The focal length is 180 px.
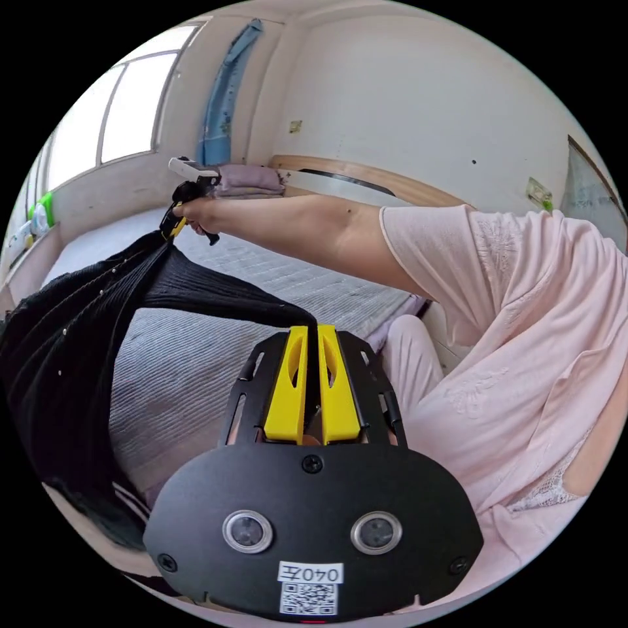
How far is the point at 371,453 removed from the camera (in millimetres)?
48

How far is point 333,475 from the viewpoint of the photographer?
0.042 meters

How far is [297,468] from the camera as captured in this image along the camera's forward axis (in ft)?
0.145

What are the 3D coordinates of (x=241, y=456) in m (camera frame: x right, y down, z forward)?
(-0.024, 0.043, 0.046)

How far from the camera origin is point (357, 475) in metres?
0.042

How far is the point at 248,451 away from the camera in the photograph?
47 mm

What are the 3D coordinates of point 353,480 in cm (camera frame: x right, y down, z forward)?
(1.0, 4.6, 4.1)

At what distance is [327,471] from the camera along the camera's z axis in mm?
43

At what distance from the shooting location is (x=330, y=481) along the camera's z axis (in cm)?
4.1

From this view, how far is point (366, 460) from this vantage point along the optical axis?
0.046 m

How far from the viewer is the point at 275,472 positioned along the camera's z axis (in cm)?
4.2

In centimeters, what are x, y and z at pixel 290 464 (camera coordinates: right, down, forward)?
(-0.8, 4.4, 4.5)
